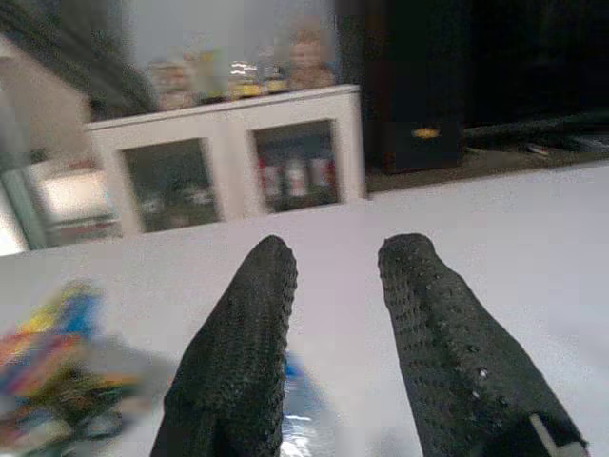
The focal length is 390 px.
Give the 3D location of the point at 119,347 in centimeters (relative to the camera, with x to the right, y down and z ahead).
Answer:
(-15.9, 9.8, 32.4)

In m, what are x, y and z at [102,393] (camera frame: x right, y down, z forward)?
(-0.137, 0.108, 0.256)

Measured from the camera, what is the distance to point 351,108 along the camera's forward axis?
3.304ft

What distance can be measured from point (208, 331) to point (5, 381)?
0.767 ft

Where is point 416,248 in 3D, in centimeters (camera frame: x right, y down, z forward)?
(2.4, 0.4, 8.5)

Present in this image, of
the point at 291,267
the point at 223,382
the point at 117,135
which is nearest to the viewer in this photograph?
the point at 223,382

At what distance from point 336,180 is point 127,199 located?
1.872 ft

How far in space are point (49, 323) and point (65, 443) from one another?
0.073 metres

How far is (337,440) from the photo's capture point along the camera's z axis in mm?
207

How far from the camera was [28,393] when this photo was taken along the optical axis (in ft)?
0.755

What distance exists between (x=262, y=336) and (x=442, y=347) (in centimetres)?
3.0

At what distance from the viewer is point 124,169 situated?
989 mm

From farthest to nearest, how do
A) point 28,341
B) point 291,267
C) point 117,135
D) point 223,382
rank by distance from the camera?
point 117,135
point 28,341
point 291,267
point 223,382

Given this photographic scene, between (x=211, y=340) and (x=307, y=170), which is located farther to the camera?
(x=307, y=170)

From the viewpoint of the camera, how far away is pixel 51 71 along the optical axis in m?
1.106

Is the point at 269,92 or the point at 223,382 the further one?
the point at 269,92

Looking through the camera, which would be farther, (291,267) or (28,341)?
(28,341)

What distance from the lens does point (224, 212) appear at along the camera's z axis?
3.502 feet

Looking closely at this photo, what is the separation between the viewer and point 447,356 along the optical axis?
6.2 centimetres

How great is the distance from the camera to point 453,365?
60mm

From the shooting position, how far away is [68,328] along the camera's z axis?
0.249m

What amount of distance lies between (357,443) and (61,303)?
0.199 m
